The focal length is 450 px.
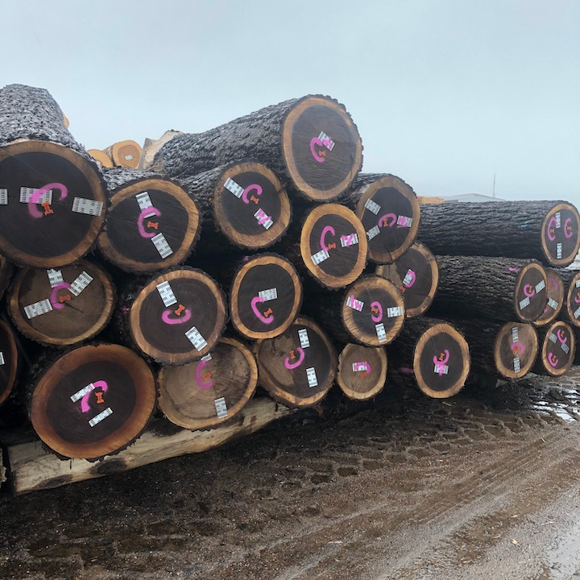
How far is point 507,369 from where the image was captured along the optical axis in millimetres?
4266

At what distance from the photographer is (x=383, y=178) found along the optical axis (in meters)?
3.49

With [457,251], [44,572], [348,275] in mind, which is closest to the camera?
[44,572]

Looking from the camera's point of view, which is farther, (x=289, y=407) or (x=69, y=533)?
(x=289, y=407)

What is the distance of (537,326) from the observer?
4621 millimetres

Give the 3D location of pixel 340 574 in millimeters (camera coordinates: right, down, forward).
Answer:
(249, 1406, 2240)

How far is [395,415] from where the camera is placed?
13.6 ft

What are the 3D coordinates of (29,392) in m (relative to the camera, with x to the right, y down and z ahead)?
(-1.32, 0.52, 2.30)

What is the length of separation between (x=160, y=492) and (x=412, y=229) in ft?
8.60

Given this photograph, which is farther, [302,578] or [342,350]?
[342,350]

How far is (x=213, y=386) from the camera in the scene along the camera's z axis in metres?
2.93

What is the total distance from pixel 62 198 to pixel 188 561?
6.17ft

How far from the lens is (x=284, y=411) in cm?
359

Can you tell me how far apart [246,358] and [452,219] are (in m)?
3.08

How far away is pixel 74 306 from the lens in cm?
245

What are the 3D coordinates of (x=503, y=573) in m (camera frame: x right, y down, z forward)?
(1.07, 1.41, 2.26)

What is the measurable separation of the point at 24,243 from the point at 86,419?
3.27 feet

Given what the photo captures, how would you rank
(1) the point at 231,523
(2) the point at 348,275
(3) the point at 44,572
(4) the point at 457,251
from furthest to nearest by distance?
(4) the point at 457,251, (2) the point at 348,275, (1) the point at 231,523, (3) the point at 44,572

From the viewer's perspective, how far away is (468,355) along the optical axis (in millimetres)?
3881

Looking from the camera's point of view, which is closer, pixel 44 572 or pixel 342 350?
pixel 44 572

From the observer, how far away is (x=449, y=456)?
3.44 meters

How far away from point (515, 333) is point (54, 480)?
154 inches

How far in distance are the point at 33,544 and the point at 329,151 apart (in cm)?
287
